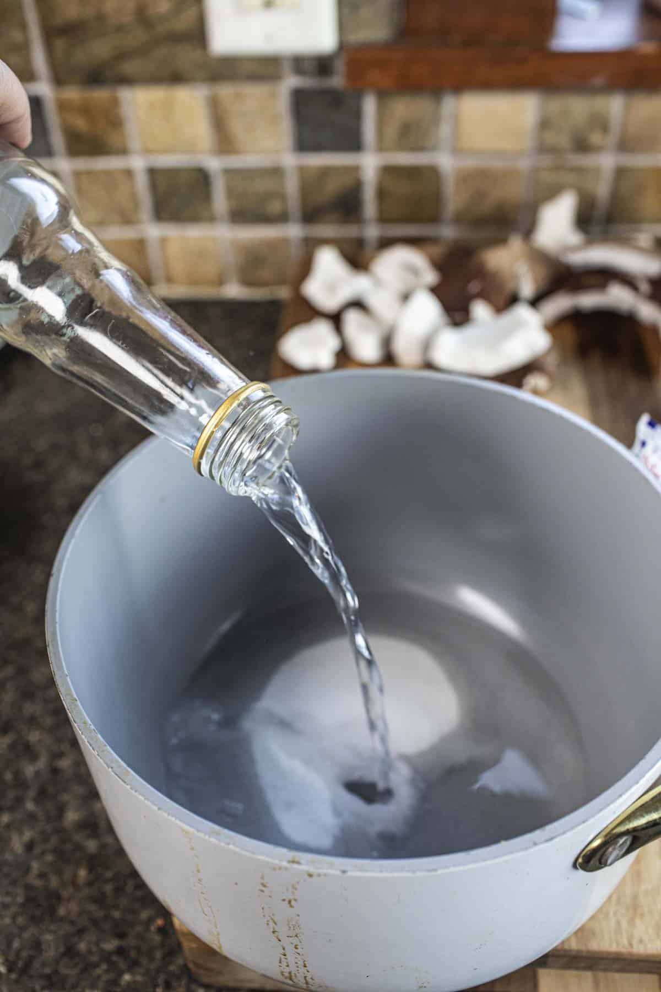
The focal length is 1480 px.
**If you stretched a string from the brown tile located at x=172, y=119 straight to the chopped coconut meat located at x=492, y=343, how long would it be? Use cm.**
approximately 27.0cm

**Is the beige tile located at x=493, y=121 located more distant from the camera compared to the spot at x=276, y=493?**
yes

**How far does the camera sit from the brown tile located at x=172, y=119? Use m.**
approximately 0.984m

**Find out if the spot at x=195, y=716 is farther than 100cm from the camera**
no

